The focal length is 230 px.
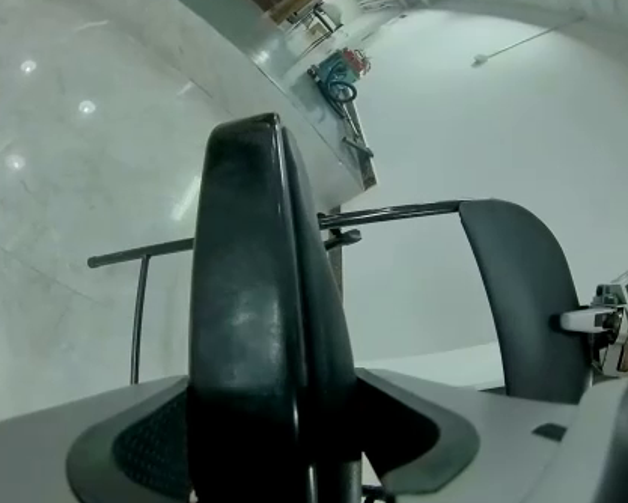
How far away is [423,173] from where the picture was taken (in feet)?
4.14

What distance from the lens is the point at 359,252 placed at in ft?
4.11

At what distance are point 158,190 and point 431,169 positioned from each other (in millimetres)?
1358

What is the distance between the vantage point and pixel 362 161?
5.522 ft

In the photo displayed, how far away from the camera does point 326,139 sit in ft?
4.19

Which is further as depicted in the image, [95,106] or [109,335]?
[95,106]

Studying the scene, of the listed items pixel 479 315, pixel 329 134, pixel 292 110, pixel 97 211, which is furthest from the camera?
pixel 329 134

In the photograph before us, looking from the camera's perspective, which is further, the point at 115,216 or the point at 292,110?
the point at 292,110

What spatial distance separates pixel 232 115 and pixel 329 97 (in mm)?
1087

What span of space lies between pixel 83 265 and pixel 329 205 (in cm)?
142.0

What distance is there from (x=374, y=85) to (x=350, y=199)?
6.066 feet

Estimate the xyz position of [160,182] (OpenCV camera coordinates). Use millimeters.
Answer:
(-508, -241, 646)

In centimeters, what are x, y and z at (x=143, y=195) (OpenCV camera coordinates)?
(-52.5, -18.7, 58.5)

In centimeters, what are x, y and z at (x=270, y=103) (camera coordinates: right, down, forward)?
(-20.2, -77.0, 105.2)

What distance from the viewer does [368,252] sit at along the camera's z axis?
47.79 inches

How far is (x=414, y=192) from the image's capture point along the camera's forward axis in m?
1.24

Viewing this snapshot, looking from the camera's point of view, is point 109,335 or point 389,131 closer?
point 109,335

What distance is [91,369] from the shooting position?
331 mm

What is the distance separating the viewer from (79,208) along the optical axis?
0.41m

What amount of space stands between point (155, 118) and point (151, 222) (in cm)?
47.0

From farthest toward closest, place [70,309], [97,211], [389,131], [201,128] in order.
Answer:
[389,131] → [201,128] → [97,211] → [70,309]

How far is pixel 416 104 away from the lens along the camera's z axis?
5.459ft

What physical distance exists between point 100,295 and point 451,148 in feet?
5.66
